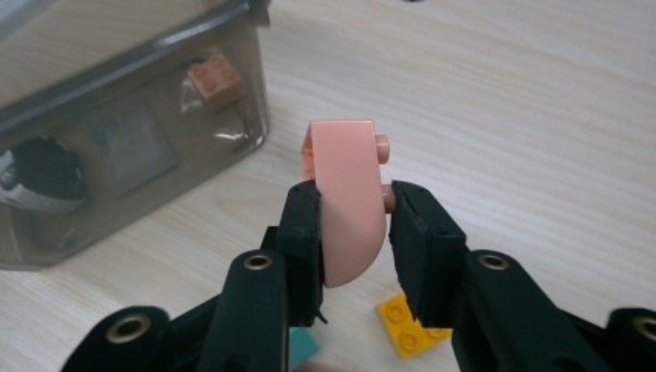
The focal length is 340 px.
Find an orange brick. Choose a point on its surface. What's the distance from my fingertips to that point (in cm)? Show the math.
Where the fingertips would meet: at (354, 205), depth ≈ 11.2 cm
Orange brick: at (413, 338), depth ≈ 18.4 cm
Ahead = object depth - fingertip depth = 18.4 - 11.2 = 7.2 cm
Right of the fingertips ≈ 3.9 cm
Down from the fingertips ≈ 7.7 cm
Straight-line distance = √(ahead² + right² + down²) = √(7.2² + 3.9² + 7.7²) = 11.2 cm
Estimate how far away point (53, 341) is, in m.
0.21
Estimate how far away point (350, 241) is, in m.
0.09
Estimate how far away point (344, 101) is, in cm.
27.4
